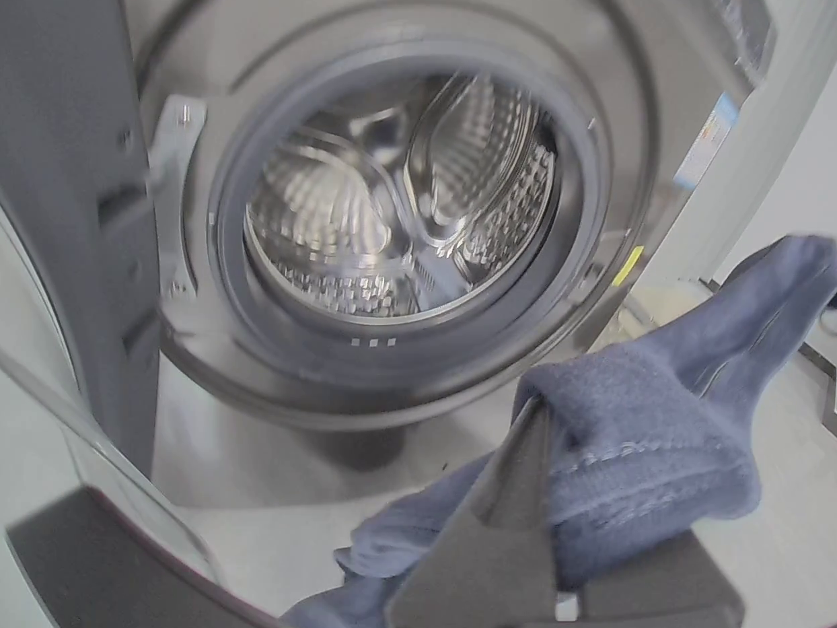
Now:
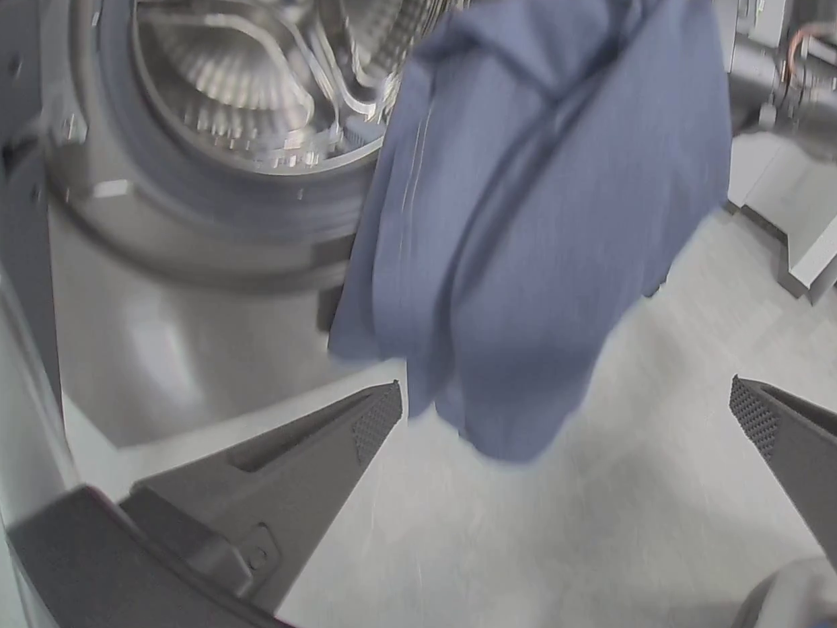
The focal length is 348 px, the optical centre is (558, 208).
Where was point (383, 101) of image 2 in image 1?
[454, 237]
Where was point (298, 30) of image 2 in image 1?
[385, 171]
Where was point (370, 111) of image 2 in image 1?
[441, 245]
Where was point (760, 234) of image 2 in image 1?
[808, 367]
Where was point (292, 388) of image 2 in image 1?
[331, 494]
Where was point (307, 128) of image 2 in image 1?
[380, 254]
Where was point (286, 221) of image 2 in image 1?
[366, 379]
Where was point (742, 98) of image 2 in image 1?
moved
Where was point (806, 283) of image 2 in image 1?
out of view
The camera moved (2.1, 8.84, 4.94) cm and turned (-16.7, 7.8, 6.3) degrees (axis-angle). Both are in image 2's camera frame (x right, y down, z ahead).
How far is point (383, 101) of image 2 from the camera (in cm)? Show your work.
Match in image 1: (454, 237)
Lens distortion: too large to triangulate
Depth ≈ 55.2 cm
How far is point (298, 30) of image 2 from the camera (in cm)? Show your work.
Match in image 1: (385, 171)
Lens distortion: too large to triangulate
Depth ≈ 37.9 cm
